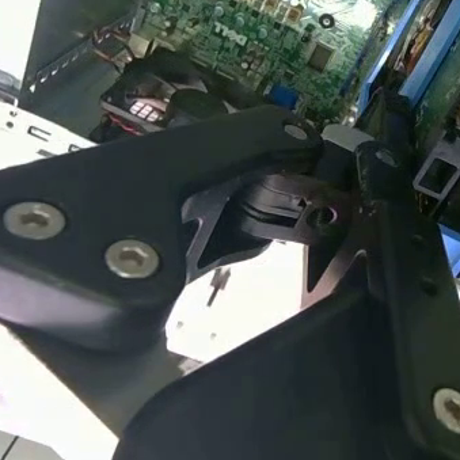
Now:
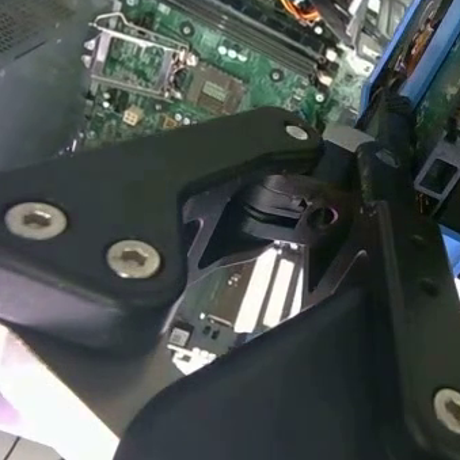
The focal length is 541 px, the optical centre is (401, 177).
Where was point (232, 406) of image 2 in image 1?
on the gripper
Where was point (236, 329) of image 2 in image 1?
hidden
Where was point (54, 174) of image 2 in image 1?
on the gripper
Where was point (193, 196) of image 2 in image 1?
on the gripper
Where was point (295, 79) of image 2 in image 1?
out of view
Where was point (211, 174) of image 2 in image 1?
on the gripper
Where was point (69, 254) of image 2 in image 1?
on the gripper
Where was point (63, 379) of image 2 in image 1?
on the gripper
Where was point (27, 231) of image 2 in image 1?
on the gripper
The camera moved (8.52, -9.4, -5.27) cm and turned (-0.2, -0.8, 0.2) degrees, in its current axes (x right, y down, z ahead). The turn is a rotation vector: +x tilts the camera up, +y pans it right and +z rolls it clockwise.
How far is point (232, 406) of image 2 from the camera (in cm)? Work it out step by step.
Same point in image 1: it moves with the camera, so can't triangulate
Estimated depth ≈ 6.0 cm
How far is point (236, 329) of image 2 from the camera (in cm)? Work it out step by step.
Same point in image 1: hidden, so can't triangulate
Estimated depth ≈ 42.5 cm
